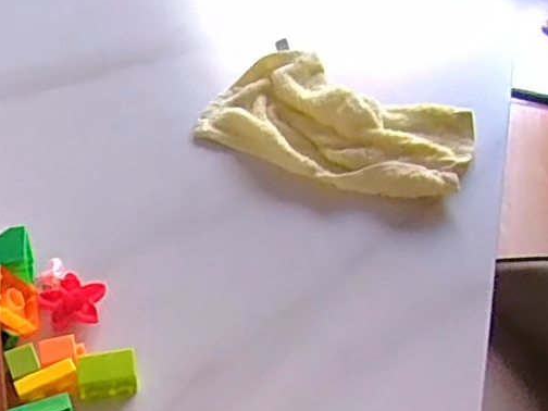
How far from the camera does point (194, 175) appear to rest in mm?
531

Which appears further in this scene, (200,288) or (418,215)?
(418,215)

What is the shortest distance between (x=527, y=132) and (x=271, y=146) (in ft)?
6.709

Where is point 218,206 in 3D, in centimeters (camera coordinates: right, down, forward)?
(-4.1, 0.0, 50.7)

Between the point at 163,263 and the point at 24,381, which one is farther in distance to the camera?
the point at 163,263

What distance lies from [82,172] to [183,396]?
0.228 metres

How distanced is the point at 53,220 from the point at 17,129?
12.5cm

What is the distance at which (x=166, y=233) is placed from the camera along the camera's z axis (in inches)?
19.22

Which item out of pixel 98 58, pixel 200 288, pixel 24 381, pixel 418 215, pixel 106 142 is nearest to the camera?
pixel 24 381

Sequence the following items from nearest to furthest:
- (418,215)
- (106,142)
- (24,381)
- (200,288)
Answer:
1. (24,381)
2. (200,288)
3. (418,215)
4. (106,142)

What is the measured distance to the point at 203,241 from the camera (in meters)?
0.479

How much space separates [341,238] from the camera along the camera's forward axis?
0.503m

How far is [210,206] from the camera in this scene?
50.7cm

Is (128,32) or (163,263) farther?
(128,32)

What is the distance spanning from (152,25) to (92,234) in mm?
298

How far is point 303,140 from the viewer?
569 mm

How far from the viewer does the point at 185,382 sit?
15.73 inches

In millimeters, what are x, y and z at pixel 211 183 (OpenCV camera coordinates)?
(-47, -17, 525)

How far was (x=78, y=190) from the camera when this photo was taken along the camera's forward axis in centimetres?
53.2

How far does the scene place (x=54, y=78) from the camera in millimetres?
638

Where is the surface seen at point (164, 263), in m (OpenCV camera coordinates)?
(-0.073, 0.039, 0.466)

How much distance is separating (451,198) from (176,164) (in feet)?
0.698

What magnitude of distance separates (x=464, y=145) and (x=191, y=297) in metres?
0.283
